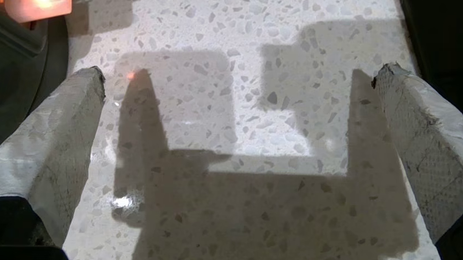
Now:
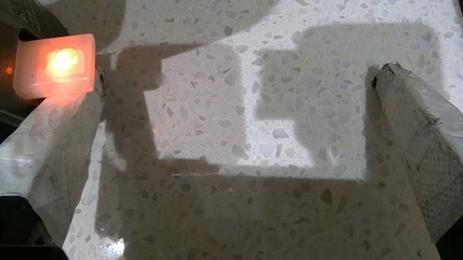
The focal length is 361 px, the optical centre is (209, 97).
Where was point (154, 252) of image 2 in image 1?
[132, 156]
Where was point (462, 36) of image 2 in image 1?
out of view
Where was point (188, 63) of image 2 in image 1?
[155, 3]
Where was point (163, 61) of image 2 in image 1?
[133, 3]
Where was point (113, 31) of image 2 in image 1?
out of view
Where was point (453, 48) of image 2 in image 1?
out of view
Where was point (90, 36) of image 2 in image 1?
out of view
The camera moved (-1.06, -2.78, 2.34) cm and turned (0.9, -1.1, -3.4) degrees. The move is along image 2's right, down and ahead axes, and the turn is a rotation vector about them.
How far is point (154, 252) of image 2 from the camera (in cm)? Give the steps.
Same point in image 1: (132, 156)
Lens distortion: small
Corrected for the turn = (132, 156) rotated by (-0.9, 1.1, 3.4) degrees = (136, 157)
Shift in y = 157 - 252 = -95 px
Pixels from centre = 157 - 97 = 60 px
Depth = (focal length * move down - pixels from centre * move ahead) / shift = (361 * (-2.78) - 60 * 2.34) / (-95) = (-1003.58 - 140.4) / (-95) = -1143.98 / (-95) = 12.0 cm
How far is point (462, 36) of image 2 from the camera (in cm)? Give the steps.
Same point in image 1: out of view, so can't triangulate
Estimated depth ≈ 12.6 cm
